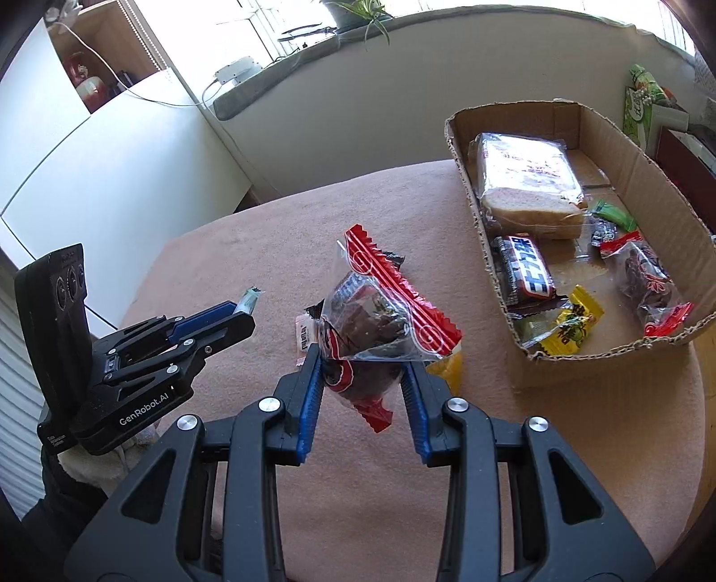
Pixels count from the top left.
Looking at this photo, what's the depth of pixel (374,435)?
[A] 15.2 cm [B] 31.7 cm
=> A
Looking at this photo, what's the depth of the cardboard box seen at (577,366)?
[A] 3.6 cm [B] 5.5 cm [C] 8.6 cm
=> C
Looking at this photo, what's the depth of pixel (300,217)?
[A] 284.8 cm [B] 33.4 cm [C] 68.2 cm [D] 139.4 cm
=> B
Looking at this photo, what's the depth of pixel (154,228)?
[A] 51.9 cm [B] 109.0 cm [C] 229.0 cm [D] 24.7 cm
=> A
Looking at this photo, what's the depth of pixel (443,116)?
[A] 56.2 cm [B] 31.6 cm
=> A
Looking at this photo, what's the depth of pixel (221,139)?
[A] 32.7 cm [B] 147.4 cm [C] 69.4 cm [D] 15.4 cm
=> C
